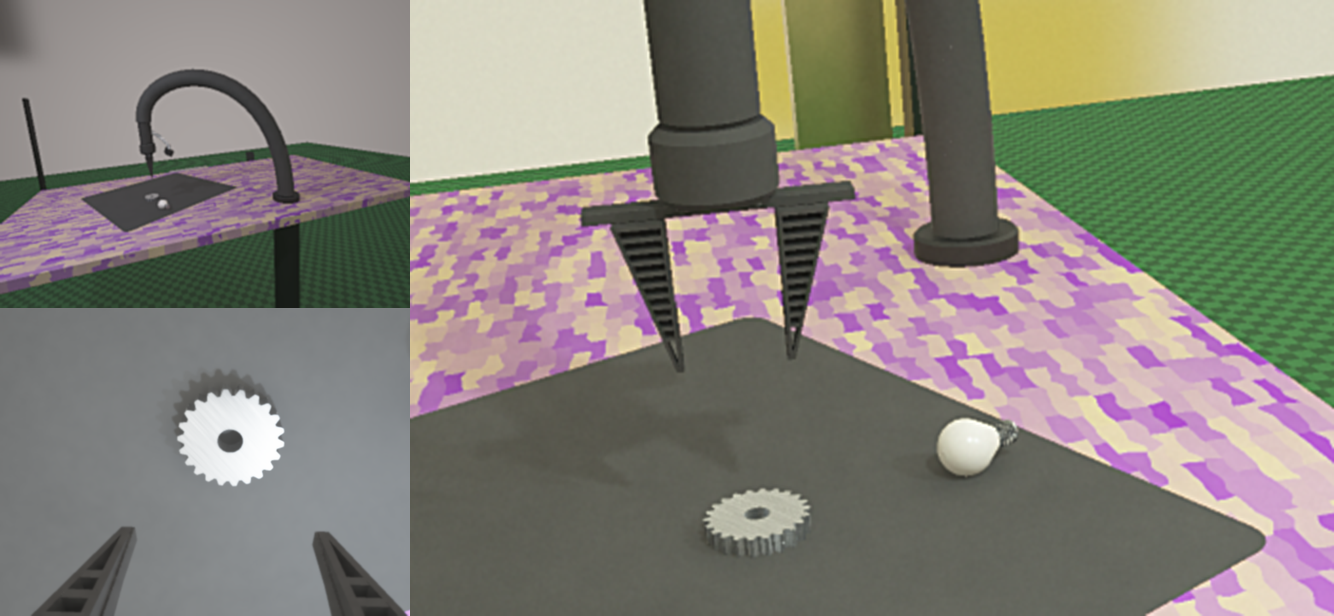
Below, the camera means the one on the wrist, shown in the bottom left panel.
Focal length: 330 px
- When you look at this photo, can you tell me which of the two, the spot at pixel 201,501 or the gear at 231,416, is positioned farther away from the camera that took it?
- The spot at pixel 201,501.
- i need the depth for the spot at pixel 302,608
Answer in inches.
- About 9.5 in.
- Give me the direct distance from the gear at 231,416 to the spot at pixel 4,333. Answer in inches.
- About 4.6 in.
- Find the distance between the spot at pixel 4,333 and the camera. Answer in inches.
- About 6.3 in.
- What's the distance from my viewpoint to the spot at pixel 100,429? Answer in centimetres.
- About 18.1 cm.
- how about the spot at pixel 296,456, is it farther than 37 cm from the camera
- No.
